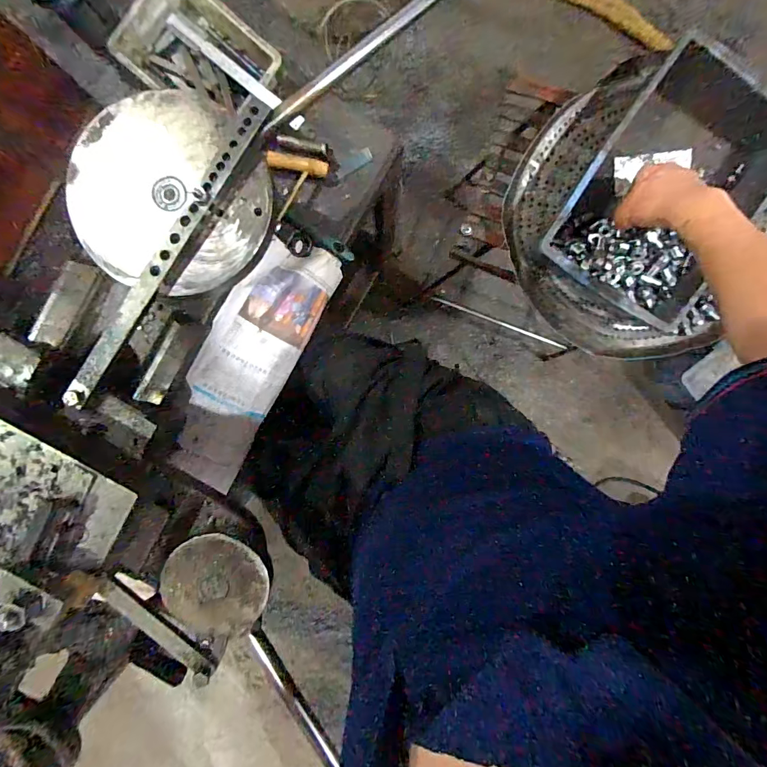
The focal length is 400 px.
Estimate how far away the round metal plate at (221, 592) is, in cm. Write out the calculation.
Edges: (159, 586), (270, 586)
Real span: about 10.4 cm
Apparent span = 270 - 159 = 111 px
Depth = focal length * real span / apparent span = 400 * 10.4 / 111 = 37.5 cm
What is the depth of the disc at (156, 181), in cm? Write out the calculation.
Edges: (175, 88), (175, 297)
Real span: about 19.6 cm
Apparent span = 297 - 88 = 209 px
Depth = focal length * real span / apparent span = 400 * 19.6 / 209 = 37.5 cm
